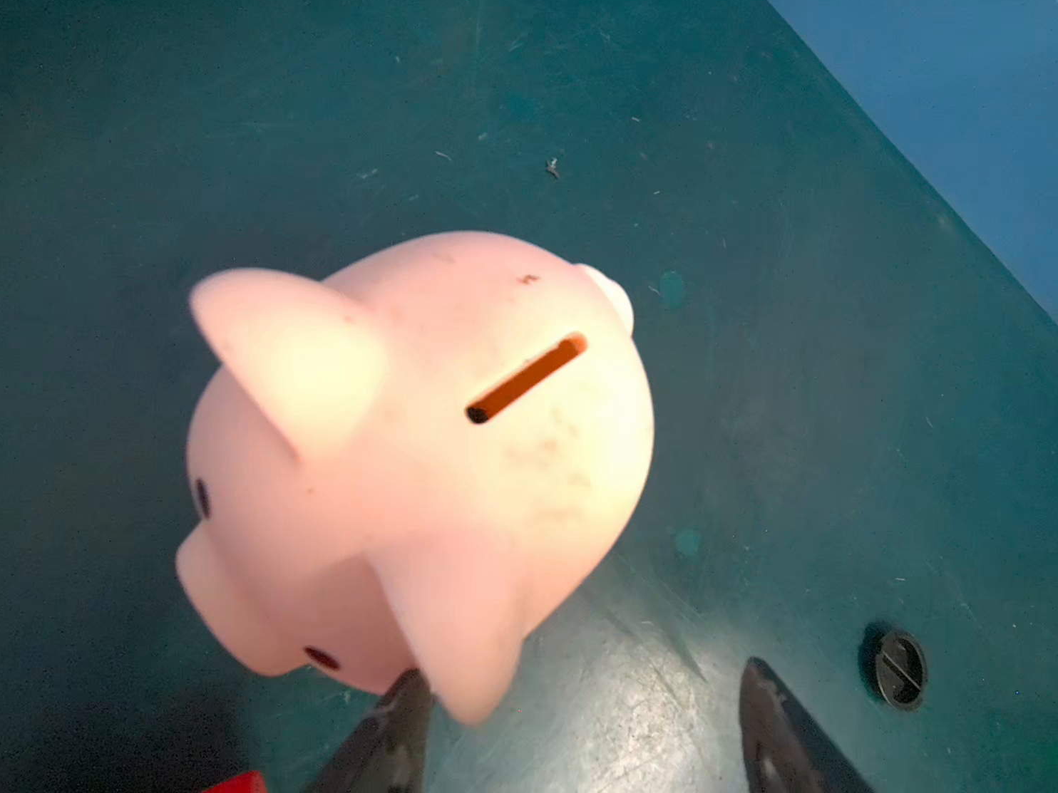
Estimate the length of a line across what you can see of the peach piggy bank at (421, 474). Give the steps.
Physical size ≈ 9.3 cm
Endpoints: (186, 461), (642, 487)
Apparent size = √((642 − 186)² + (487 − 461)²) = 457 px
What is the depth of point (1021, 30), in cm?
28.2
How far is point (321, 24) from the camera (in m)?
0.20
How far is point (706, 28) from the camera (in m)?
0.28
